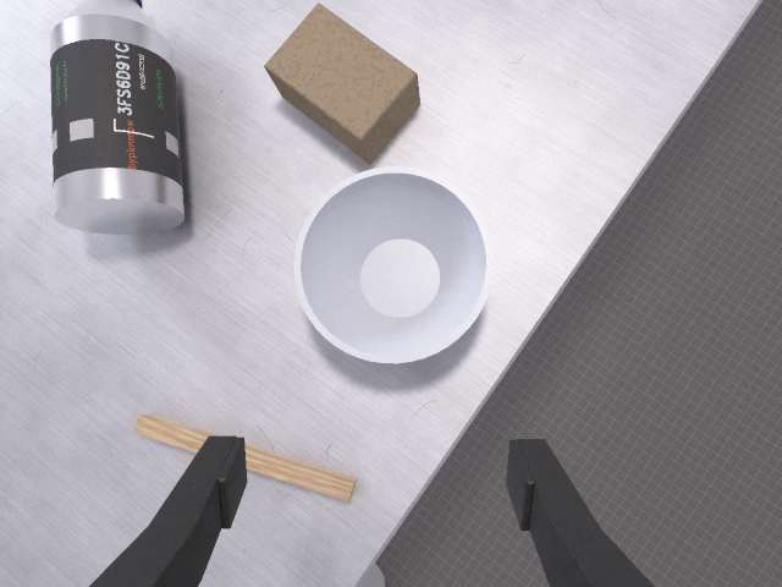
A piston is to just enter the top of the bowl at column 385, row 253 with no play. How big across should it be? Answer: 8.6 cm.
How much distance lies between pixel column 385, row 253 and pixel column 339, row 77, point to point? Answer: 9.2 cm.
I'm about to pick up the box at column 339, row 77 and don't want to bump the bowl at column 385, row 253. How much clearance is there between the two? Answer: 2.1 cm.
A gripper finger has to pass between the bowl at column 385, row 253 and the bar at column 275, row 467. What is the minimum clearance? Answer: 6.6 cm.
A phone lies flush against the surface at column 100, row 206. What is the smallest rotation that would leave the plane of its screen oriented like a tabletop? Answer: 90°.
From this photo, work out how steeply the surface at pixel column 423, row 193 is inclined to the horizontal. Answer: 67°.
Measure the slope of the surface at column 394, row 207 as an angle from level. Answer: 59°.
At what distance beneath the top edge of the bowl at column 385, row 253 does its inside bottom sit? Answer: 4.2 cm.
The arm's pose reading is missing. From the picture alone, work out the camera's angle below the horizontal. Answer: 80°.
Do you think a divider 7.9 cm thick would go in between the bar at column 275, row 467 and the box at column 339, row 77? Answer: Yes.
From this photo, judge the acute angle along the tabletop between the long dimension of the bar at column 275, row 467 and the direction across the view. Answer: 16°.
